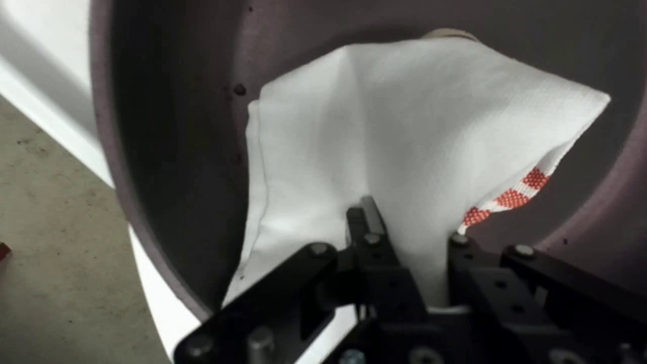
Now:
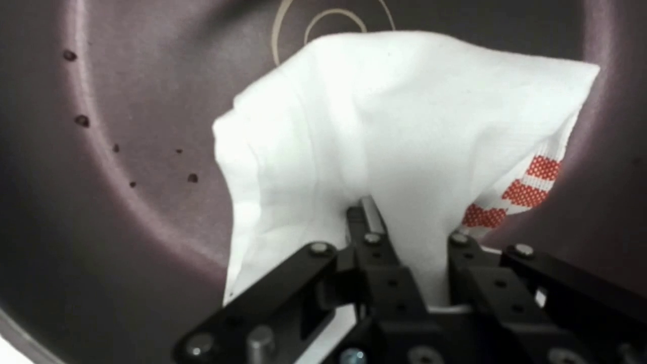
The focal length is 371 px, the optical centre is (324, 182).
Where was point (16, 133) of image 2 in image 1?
[225, 233]
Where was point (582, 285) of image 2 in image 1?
on the gripper
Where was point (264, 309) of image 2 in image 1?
on the gripper
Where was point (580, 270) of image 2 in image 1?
on the gripper
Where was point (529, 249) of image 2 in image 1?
on the gripper
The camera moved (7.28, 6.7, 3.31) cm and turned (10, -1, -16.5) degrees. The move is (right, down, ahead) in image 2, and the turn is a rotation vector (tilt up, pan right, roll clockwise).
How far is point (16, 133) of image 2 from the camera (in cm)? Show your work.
In image 1: (225, 233)
Lens distortion: small
With the camera's turn undone = (225, 233) rotated by (-10, 1, 16.5) degrees = (209, 269)
Disparity in x = 209 - 16 = 193 px
Pixels from centre = 209 - 324 = -115 px
Depth = (focal length · move right - pixels from centre · move ahead) / disparity = (371 · 7.28 - (-115) · 3.31) / 193 = (2700.88 - (-380.65)) / 193 = 3081.53 / 193 = 16.0 cm
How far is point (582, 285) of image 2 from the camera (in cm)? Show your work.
In image 1: it moves with the camera, so can't triangulate
Depth by eye ≈ 10.3 cm
